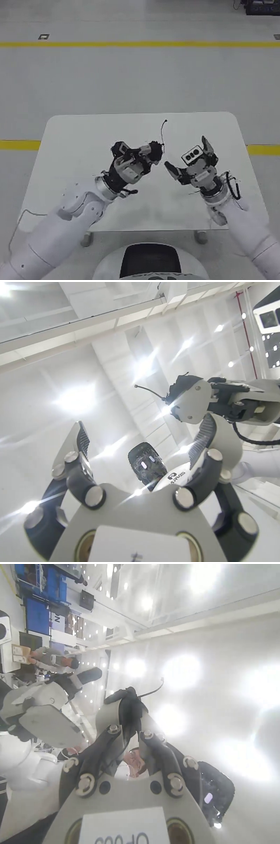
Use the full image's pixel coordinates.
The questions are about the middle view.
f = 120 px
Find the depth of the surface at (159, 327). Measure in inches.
110.3 inches
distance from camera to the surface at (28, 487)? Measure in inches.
84.5 inches
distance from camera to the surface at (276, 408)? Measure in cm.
15.8 centimetres
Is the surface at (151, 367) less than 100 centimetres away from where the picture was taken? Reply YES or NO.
NO
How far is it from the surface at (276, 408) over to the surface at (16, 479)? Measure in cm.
311.2 centimetres
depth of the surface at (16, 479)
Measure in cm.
207.0 centimetres
